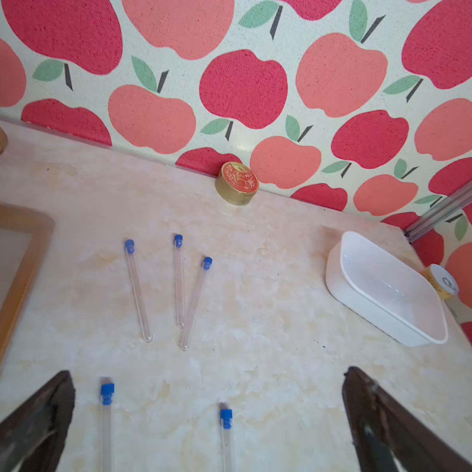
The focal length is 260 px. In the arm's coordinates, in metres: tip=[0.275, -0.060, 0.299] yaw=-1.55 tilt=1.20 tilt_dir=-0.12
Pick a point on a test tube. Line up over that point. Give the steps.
Test tube: at (129, 243)
Where the gripper would land: (120, 444)
Offset right in the picture ≈ -0.038 m, after correcting for the viewing angle (in raw pixels, the point is right of the landing spot)
Offset up in the picture ≈ 0.254 m
Picture right, in the arm's axes = (cos(yaw), sin(yaw)) = (cos(-1.55), sin(-1.55)) = (0.021, -1.000)
Picture up, in the arm's axes = (-sin(yaw), cos(yaw)) = (1.000, 0.021)
Move = offset right × picture right + offset up × picture up = -0.038 × (0.021, -1.000) + 0.254 × (1.000, 0.021) = (0.253, 0.043) m
Target = tip + move = (0.275, -0.060) + (0.253, 0.043) = (0.528, -0.017) m
Length of the move = √(0.253² + 0.043²) = 0.257 m
Already lined up (within 0.02 m)? 0.257 ≥ 0.02, so no
